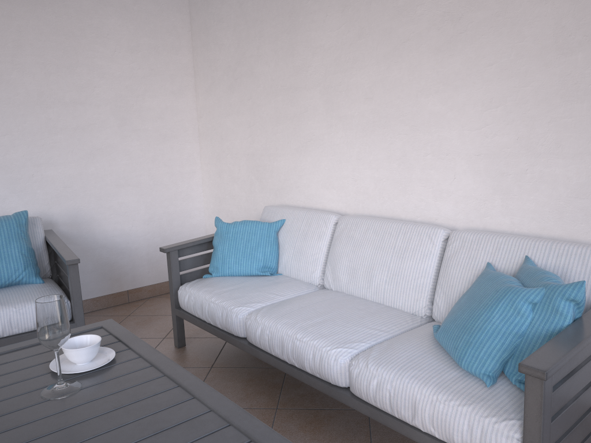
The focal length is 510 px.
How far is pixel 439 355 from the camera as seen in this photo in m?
1.76

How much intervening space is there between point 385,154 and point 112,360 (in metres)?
1.62

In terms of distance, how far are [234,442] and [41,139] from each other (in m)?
2.82

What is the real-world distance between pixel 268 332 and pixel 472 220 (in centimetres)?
103

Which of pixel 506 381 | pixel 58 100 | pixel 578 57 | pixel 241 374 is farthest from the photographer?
pixel 58 100

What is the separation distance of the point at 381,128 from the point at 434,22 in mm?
556

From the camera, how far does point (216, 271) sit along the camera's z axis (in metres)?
2.90

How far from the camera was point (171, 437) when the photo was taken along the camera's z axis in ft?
4.11

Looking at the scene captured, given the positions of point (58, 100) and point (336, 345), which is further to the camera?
point (58, 100)

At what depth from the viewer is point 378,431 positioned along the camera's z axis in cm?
205

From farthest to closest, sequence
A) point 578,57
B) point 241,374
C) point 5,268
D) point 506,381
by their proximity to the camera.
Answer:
point 5,268 → point 241,374 → point 578,57 → point 506,381

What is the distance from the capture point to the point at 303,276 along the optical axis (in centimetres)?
276

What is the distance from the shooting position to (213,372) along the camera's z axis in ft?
8.62

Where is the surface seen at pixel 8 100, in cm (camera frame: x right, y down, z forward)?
(-180, -76, 321)

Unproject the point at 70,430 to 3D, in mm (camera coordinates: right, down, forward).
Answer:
(-574, 532, 1304)

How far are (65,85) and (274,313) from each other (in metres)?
2.25

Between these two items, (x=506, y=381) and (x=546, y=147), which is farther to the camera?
(x=546, y=147)

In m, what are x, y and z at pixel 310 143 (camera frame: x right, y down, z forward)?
(0.09, -0.47, 3.05)

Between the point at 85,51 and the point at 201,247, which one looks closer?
the point at 201,247

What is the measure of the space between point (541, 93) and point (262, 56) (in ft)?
6.04

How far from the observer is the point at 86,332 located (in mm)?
1978

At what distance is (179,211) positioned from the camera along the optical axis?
4027mm

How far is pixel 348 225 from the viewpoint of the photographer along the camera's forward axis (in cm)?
260
